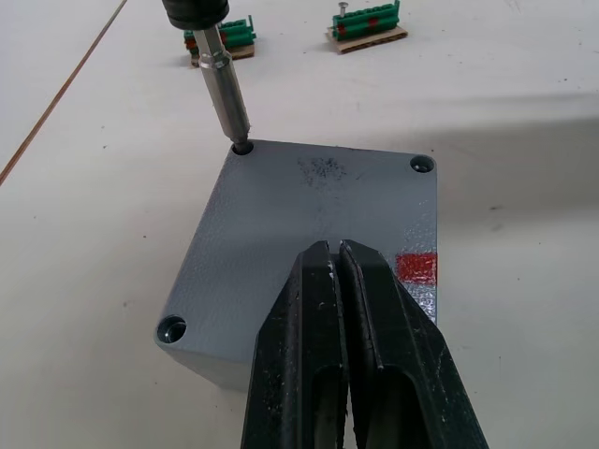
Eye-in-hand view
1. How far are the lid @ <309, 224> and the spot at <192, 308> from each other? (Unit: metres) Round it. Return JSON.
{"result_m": 0.04}
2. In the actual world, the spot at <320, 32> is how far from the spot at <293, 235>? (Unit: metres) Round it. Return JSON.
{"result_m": 0.21}
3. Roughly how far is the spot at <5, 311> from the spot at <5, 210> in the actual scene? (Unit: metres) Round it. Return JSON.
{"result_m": 0.06}
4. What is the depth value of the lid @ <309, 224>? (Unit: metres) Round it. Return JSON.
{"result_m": 0.11}
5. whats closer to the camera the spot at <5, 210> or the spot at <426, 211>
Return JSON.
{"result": "spot at <426, 211>"}
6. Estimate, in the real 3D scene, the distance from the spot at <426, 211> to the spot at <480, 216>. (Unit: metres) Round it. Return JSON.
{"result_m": 0.08}
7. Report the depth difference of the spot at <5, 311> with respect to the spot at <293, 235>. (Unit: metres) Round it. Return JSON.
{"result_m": 0.05}
